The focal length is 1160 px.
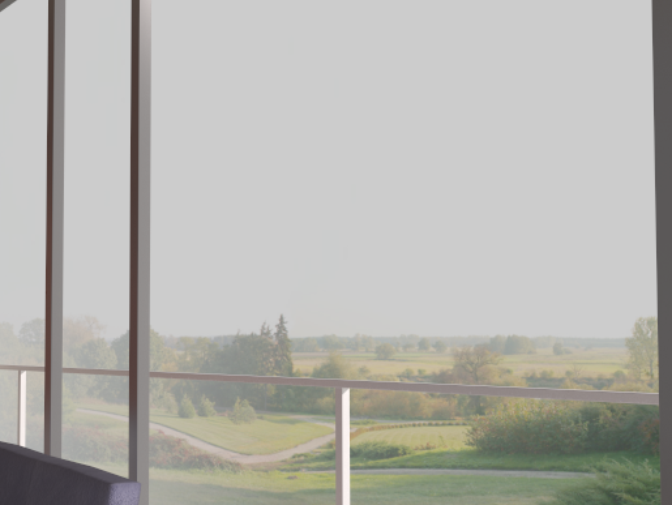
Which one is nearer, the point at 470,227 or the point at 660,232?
the point at 660,232

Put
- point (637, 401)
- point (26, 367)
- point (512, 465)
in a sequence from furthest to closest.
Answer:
point (512, 465) → point (26, 367) → point (637, 401)

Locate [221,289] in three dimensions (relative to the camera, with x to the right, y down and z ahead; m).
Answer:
(-2.24, 0.71, 22.46)

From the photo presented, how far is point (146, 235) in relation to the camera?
119 inches

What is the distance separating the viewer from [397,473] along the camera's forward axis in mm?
22001

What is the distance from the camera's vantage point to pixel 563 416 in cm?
2191

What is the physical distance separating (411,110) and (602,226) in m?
4.16

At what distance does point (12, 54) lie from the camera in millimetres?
23077

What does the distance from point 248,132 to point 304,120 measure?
112 cm

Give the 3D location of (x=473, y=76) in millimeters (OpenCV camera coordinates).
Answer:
(2580, -3348, 22529)

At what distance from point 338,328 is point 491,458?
12.3ft

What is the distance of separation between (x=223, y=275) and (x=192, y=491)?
4227mm

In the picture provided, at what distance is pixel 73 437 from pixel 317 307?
5468 millimetres

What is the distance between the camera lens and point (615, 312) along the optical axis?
22.0 metres

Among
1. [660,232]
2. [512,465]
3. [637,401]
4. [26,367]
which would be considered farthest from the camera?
[512,465]

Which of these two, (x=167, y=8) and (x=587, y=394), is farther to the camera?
(x=167, y=8)

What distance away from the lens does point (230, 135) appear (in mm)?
22695

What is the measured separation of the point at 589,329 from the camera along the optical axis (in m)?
22.0

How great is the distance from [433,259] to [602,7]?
5.66m

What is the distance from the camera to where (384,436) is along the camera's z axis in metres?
22.1

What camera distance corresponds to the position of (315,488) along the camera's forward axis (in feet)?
72.4

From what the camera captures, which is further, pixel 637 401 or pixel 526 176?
pixel 526 176

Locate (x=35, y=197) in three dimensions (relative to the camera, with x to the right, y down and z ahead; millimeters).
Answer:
(-6018, -1109, 22819)
